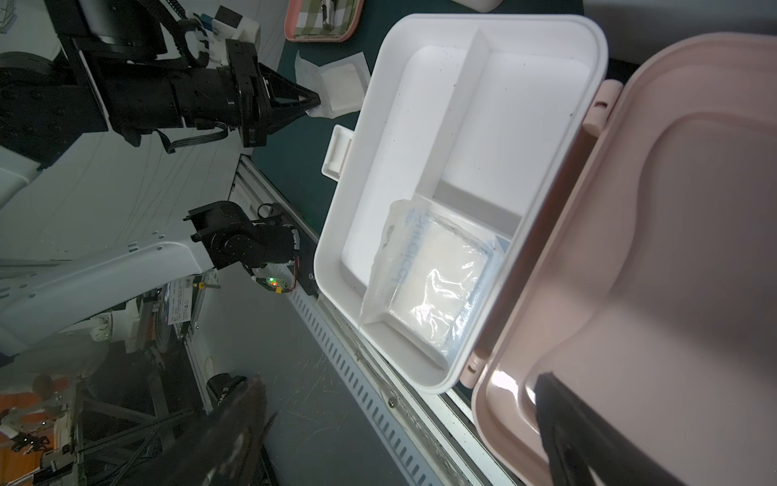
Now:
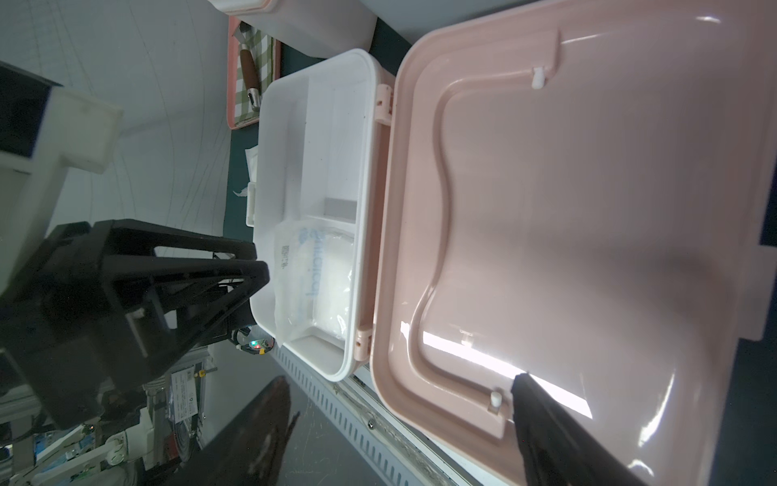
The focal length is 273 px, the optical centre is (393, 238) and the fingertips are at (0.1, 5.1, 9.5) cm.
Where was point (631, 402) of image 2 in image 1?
out of view
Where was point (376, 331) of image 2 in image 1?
[492, 361]
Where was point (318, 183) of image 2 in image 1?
[438, 160]
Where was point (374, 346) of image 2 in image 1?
[485, 375]
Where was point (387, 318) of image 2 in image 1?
[506, 349]
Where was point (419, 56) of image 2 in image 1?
[673, 57]
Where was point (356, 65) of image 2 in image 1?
[572, 38]
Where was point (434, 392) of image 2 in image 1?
[536, 441]
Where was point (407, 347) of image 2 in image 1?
[518, 386]
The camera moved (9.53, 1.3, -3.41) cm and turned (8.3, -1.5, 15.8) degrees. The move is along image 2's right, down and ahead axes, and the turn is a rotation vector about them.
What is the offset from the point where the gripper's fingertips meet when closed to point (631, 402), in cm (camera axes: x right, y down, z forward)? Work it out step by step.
In image 1: out of view, so can't triangulate
Estimated depth ≈ 12.6 cm
Right of the camera ≈ 11.0 cm
Down from the camera ≈ 7.1 cm
Offset = (right, down, depth) − fingertips = (11.0, 7.1, 12.6) − (0.1, 5.1, 9.5) = (10.9, 2.0, 3.1) cm
Is that point where the fingertips would close? no
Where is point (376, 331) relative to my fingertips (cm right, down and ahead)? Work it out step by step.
In image 1: (492, 361)
Lens distortion: small
Without the rotation = (492, 361) rotated by (-8.3, 1.5, -15.8) degrees = (546, 377)
Shift in x = 546 − 376 = 170 px
Pixels from centre = 546 − 393 = 153 px
Depth = (focal length × move right − pixels from centre × move ahead) ÷ shift = (273 × 9.53 − 153 × (-3.41)) ÷ 170 = (2601.69 − (-521.73)) ÷ 170 = 3123.42 ÷ 170 = 18.4 cm
Right of the camera ≈ -1.2 cm
Down from the camera ≈ 5.8 cm
Offset = (right, down, depth) − fingertips = (-1.2, 5.8, 18.4) − (0.1, 5.1, 9.5) = (-1.3, 0.7, 8.9) cm
Is that point where the fingertips would close? no
